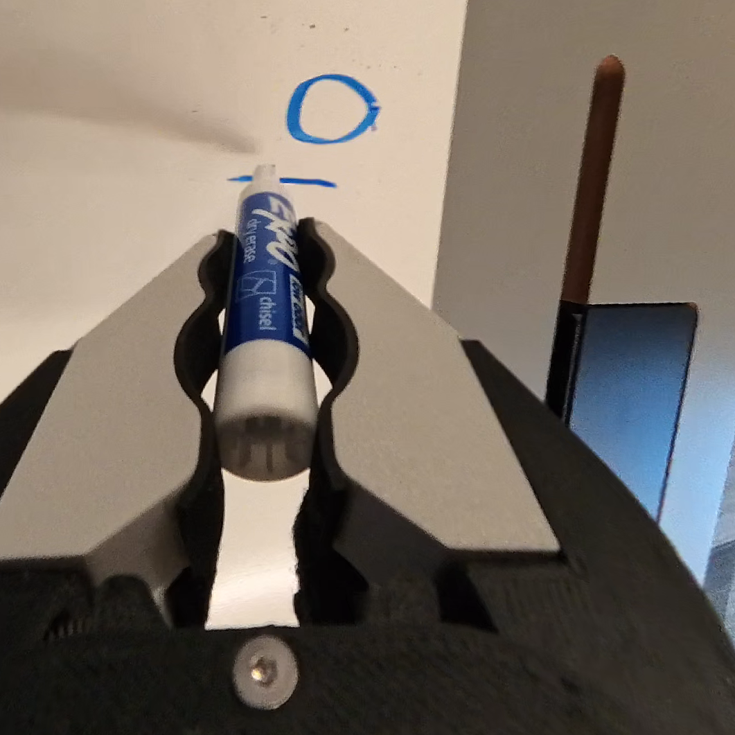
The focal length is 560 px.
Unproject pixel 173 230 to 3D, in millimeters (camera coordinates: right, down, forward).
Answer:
(-66, -47, 173)

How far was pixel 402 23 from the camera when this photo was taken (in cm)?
19.6

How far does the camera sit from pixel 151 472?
0.072 meters

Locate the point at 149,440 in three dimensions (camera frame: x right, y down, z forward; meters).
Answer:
(-0.031, 0.009, 0.076)

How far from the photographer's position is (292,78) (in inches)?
7.06

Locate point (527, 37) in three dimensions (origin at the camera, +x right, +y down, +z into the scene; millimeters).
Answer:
(65, -142, 231)

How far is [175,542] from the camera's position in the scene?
2.82 inches

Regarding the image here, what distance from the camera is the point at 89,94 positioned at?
146 mm

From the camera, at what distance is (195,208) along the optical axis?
6.89 inches

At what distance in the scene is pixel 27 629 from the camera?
5.6 cm

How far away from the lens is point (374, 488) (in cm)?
7.5

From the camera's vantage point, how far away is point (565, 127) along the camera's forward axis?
0.846ft
